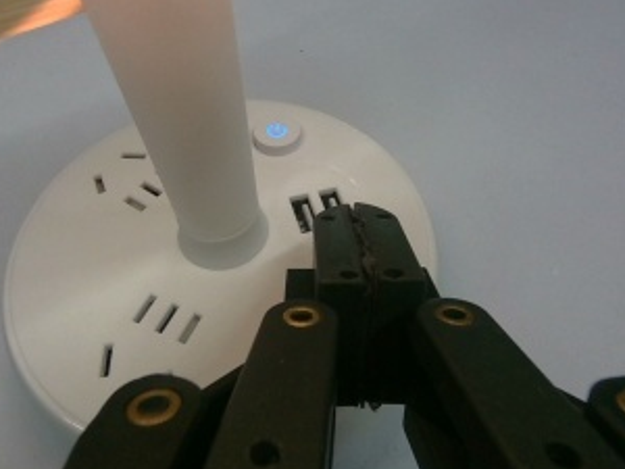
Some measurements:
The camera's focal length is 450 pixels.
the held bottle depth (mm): Not in view
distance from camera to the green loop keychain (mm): Can't see any green loop keychain
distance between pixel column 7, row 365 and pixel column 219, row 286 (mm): 76
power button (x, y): column 278, row 134
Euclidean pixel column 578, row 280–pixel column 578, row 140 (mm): 70
